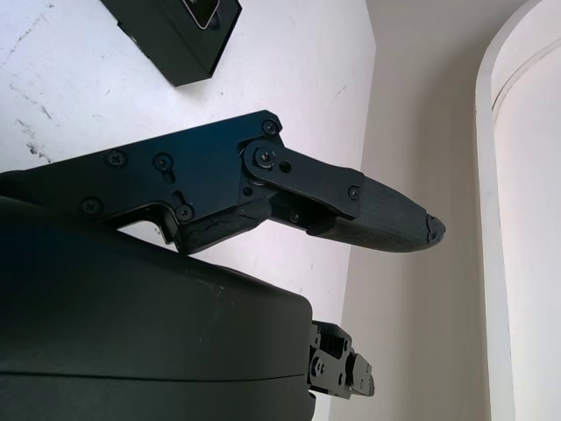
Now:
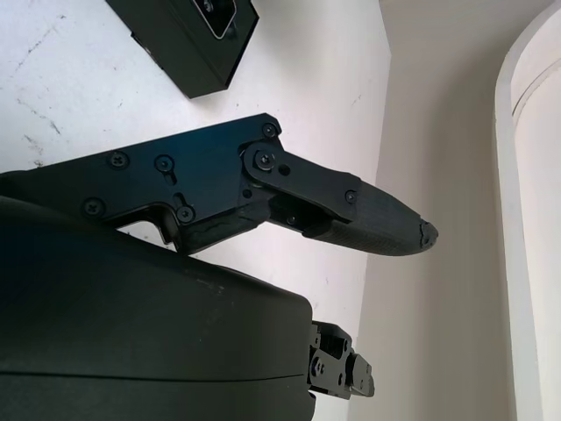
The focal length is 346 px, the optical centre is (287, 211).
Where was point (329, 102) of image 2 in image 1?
[313, 92]
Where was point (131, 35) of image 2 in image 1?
[118, 24]
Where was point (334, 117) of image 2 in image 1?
[319, 108]
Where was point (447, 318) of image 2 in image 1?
[428, 302]
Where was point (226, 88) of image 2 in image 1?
[210, 76]
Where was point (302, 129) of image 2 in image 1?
[287, 118]
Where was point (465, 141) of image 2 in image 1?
[448, 132]
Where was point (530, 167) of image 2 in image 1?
[509, 157]
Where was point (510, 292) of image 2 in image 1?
[486, 276]
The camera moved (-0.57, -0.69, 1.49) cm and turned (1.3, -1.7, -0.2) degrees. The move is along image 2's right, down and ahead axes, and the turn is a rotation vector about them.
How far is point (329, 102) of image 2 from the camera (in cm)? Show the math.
In image 1: (313, 92)
Lens distortion: small
Corrected for the turn = (313, 92) rotated by (-1.3, 1.7, 0.2) degrees = (324, 101)
Parallax in x = 324 - 329 = -5 px, too small to triangulate
Estimated depth ~ 53.5 cm
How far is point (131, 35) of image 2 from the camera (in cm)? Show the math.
In image 1: (118, 24)
Lens distortion: small
Corrected for the turn = (118, 24) rotated by (-1.3, 1.7, 0.2) degrees = (133, 36)
Parallax in x = 133 - 131 = 2 px, too small to triangulate
Estimated depth ~ 21.9 cm
